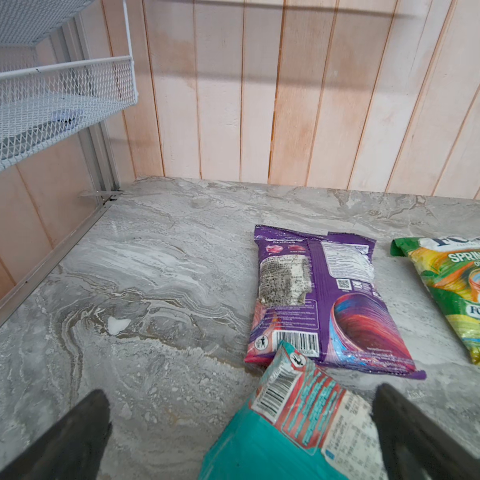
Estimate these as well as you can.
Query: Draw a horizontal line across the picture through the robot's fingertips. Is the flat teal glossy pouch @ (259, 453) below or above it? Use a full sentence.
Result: The flat teal glossy pouch @ (259, 453) appears below the robot's fingertips in the picture.
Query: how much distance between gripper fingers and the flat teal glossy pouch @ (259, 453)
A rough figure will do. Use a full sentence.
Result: The separation between the fingertips and the flat teal glossy pouch @ (259, 453) measures 0.08 m.
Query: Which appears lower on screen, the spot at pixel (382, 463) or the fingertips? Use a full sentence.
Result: The spot at pixel (382, 463) is lower in the photo.
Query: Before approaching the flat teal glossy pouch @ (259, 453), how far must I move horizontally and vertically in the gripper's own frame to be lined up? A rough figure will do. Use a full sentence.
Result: To line the gripper up with the flat teal glossy pouch @ (259, 453) in its own frame, it should move 0.01 m right and 0.07 m down.
